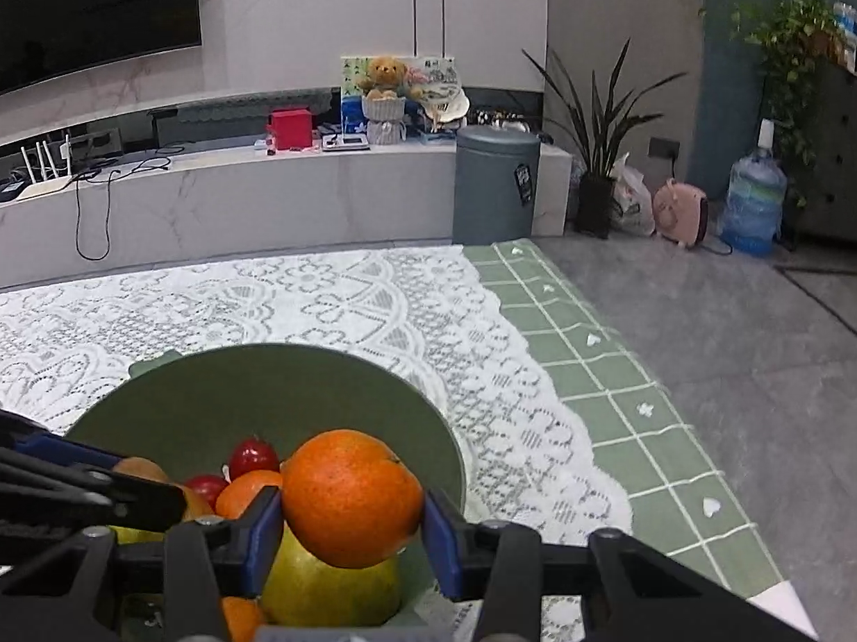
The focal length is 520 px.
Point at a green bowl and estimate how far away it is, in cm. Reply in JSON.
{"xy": [182, 411], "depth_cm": 29.7}
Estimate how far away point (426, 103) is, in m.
1.587
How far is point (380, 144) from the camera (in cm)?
159.7
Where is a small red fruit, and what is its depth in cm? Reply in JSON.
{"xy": [251, 454], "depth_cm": 29.7}
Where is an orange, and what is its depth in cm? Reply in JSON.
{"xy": [352, 498], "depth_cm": 13.2}
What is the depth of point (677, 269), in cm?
154.6
